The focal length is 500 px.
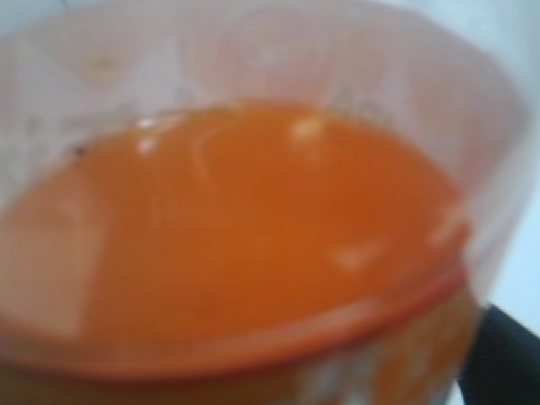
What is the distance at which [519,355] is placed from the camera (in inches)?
3.56

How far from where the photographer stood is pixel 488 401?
4.05 inches

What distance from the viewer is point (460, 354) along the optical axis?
11.6cm

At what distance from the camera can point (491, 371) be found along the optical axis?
10.0cm

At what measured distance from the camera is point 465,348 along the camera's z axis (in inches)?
4.45

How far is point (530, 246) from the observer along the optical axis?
247 millimetres

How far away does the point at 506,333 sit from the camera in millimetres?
98

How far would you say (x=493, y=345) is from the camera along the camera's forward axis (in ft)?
0.324
